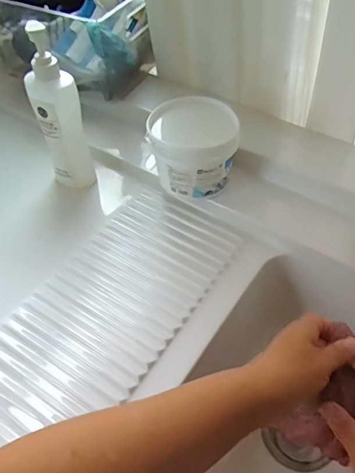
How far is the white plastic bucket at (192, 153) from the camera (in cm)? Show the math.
Edges: (192, 95), (192, 197)
True size: about 14.8 cm
Size in the image = 197 - 95 = 102 px
Focal length: about 430 px
Distance = focal length * true size / size in the image = 430 * 14.8 / 102 = 62.4 cm
